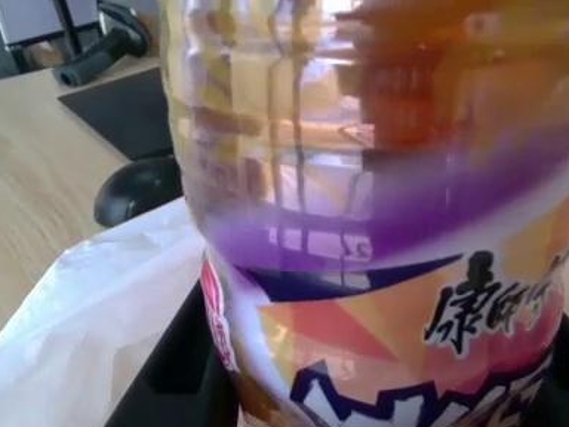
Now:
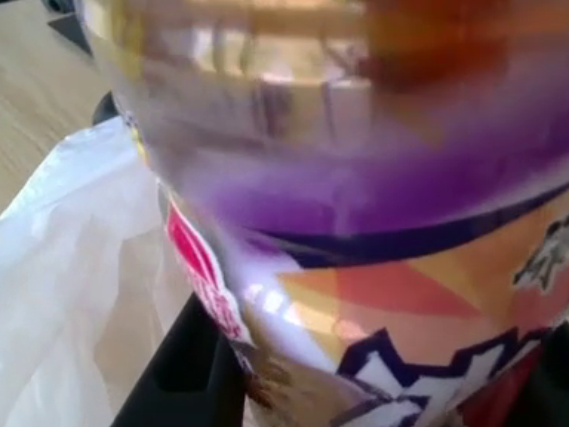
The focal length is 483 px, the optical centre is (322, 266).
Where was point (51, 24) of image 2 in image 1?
[61, 99]
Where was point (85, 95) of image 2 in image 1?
[90, 173]
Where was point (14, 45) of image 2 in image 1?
[23, 120]
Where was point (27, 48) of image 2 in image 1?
[36, 123]
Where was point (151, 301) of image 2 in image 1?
hidden
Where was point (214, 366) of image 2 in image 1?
on the gripper
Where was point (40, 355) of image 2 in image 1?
out of view
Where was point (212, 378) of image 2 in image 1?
on the gripper
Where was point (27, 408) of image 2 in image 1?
out of view
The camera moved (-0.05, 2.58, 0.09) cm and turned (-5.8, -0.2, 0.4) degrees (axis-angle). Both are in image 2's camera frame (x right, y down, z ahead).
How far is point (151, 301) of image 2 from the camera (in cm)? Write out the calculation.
Same point in image 1: hidden, so can't triangulate
Depth ≈ 21.1 cm
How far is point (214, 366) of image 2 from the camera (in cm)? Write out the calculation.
Same point in image 1: it moves with the camera, so can't triangulate
Depth ≈ 8.4 cm
